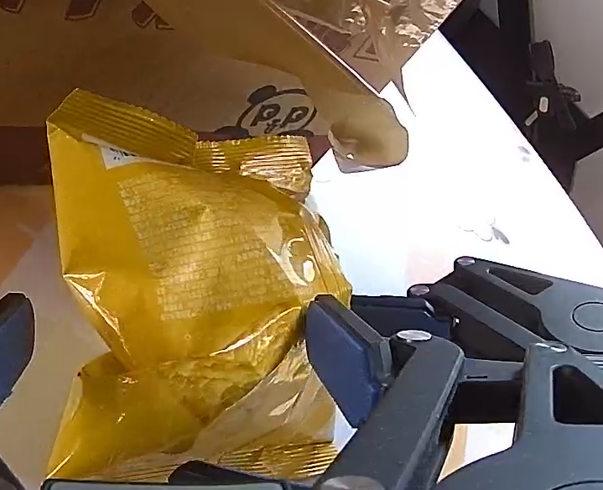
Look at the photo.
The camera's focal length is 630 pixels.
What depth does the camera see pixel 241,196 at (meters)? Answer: 0.156 meters
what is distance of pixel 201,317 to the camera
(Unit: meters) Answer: 0.138 meters
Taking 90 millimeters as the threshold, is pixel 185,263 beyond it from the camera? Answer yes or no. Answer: yes
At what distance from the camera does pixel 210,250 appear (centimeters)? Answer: 14.4 centimeters
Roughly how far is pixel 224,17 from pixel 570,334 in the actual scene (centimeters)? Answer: 15.1 centimeters
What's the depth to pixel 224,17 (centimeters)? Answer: 14.2 centimeters
